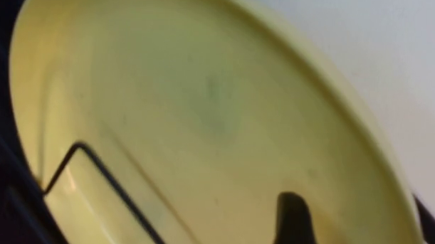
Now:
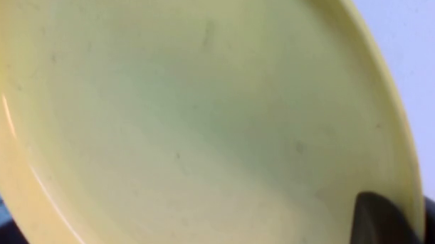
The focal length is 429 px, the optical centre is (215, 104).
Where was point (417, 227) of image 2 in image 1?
on the gripper
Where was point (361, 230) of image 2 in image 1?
on the gripper
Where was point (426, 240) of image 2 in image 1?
on the gripper
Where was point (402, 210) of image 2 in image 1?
on the gripper
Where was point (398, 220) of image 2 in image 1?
on the gripper
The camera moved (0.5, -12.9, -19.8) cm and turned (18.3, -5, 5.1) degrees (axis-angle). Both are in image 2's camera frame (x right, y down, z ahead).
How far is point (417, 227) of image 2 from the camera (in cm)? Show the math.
In image 1: it moves with the camera, so can't triangulate
Estimated depth ≈ 9.8 cm
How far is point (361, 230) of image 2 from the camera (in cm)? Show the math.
In image 1: it moves with the camera, so can't triangulate
Estimated depth ≈ 10.7 cm
